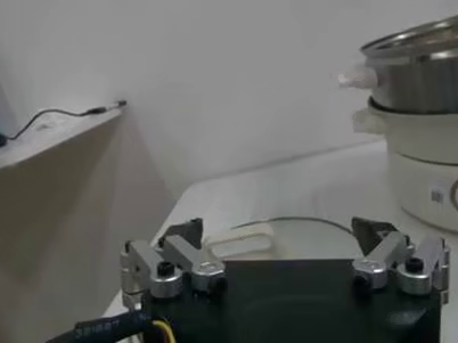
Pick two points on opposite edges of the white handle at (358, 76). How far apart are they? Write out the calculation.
Physical span: about 4.8 cm
Endpoints: (338, 76), (376, 76)
Span in pixels = 376 - 338 = 38 px
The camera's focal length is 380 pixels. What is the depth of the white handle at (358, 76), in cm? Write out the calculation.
Distance from the camera = focal length * physical span / span in pixels = 380 * 4.8 / 38 = 48.0 cm
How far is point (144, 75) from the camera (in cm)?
80.4
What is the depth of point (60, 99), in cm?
83.7
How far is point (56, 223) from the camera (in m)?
0.92
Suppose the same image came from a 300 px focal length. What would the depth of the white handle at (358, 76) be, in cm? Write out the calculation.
Distance from the camera = focal length * physical span / span in pixels = 300 * 4.8 / 38 = 37.9 cm
